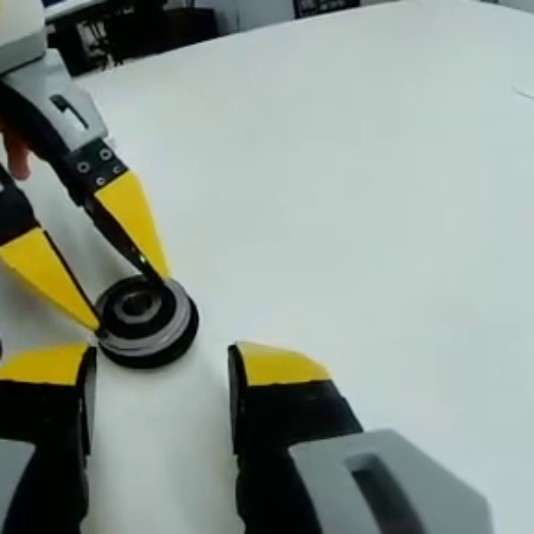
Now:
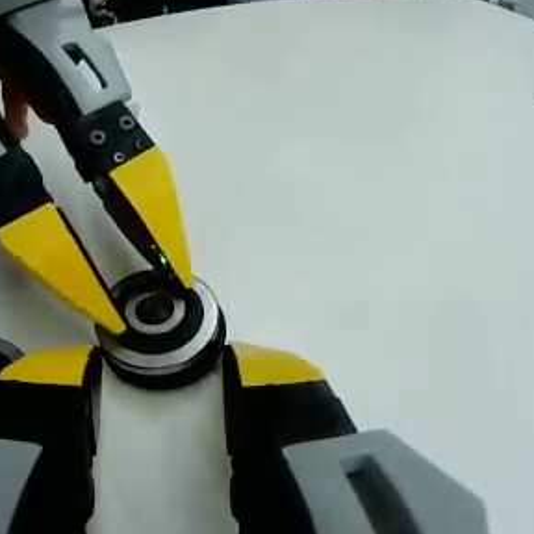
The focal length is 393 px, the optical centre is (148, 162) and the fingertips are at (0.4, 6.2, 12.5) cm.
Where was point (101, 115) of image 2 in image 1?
[85, 150]
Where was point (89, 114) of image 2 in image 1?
[76, 150]
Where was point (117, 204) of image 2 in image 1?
[104, 220]
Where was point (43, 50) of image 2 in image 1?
[34, 102]
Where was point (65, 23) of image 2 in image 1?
[51, 78]
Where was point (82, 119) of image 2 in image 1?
[70, 154]
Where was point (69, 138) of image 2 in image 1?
[61, 170]
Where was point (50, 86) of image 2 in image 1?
[42, 130]
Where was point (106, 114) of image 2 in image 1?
[89, 149]
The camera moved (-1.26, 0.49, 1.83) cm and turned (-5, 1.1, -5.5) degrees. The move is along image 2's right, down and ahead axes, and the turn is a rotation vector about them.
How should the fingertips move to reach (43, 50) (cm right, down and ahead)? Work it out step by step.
Same point in image 1: (34, 102)
Lens distortion: too large to triangulate
Estimated depth ≈ 14.0 cm
Right of the camera ≈ -4.0 cm
Down from the camera ≈ -4.2 cm
Offset = (right, down, depth) − fingertips = (-4.0, -4.2, 14.0) − (0.4, 6.2, 12.5) = (-4.4, -10.4, 1.5) cm
Is that point where the fingertips would close? no
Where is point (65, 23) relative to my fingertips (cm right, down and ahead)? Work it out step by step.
Same point in image 1: (51, 78)
Lens distortion: too large to triangulate
Estimated depth ≈ 14.7 cm
Right of the camera ≈ -3.3 cm
Down from the camera ≈ -5.6 cm
Offset = (right, down, depth) − fingertips = (-3.3, -5.6, 14.7) − (0.4, 6.2, 12.5) = (-3.7, -11.8, 2.2) cm
Is that point where the fingertips would close? no
